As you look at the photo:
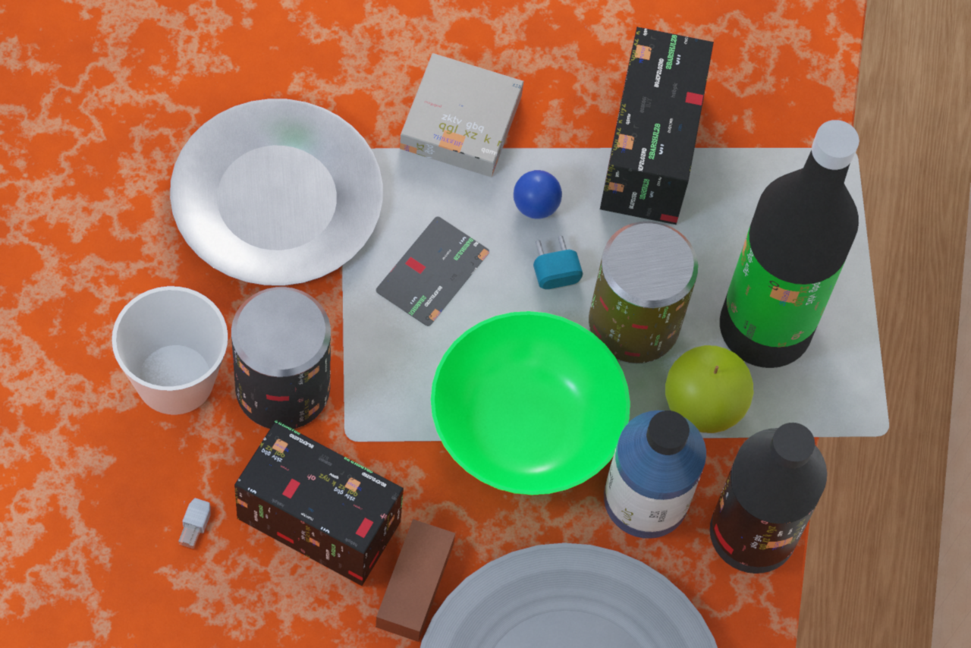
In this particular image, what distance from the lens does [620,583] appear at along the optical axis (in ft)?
6.126

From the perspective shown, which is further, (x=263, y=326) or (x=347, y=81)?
(x=347, y=81)

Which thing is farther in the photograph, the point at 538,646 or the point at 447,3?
the point at 447,3

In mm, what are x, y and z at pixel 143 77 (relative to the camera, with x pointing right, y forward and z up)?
(-284, 2046, 204)

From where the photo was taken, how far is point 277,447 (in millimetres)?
1833

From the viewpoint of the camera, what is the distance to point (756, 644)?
1866mm

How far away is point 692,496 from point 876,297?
1071 millimetres

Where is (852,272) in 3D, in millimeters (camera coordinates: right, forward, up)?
(299, 2008, 42)

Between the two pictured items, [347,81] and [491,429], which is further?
[347,81]

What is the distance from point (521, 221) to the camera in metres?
2.010

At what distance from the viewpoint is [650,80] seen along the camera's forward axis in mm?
1987

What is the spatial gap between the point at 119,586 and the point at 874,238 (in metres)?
1.321

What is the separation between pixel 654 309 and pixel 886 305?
3.482 feet

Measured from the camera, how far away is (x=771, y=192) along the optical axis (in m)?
1.803

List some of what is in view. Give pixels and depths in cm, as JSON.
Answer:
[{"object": "can", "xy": [642, 290], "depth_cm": 186.5}, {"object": "plug", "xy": [557, 267], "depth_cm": 196.8}]

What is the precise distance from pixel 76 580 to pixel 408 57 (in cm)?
52.9

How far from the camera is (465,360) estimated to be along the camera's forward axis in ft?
6.309

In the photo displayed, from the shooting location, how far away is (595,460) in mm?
1893
